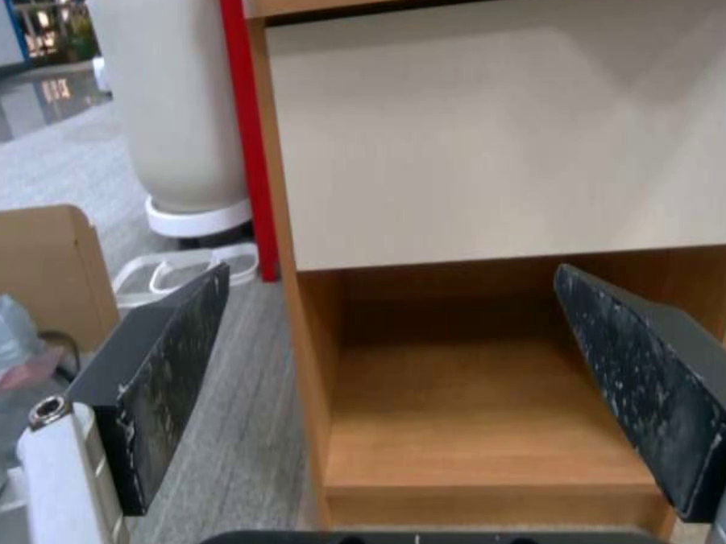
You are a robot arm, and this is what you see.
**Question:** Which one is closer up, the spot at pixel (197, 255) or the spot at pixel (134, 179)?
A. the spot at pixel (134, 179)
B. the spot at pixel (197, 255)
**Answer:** B.

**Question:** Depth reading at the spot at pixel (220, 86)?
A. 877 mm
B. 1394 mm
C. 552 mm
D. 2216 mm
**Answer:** A.

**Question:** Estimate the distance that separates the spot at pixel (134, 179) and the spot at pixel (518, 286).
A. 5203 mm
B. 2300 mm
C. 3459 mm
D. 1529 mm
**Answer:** D.

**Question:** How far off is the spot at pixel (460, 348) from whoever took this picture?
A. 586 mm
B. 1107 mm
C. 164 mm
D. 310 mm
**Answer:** A.

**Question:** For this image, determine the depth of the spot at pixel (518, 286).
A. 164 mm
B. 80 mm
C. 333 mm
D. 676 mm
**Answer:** D.

